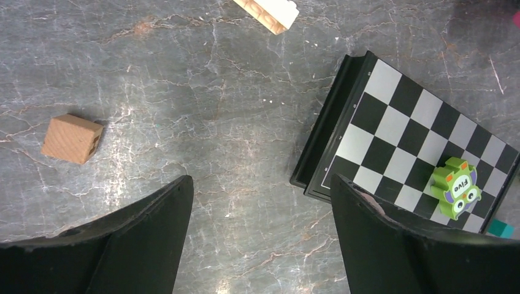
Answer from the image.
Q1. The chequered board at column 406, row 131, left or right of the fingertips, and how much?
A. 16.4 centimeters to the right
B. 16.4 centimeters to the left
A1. A

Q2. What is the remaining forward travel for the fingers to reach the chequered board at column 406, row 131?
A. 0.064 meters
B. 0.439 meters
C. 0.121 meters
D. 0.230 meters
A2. C

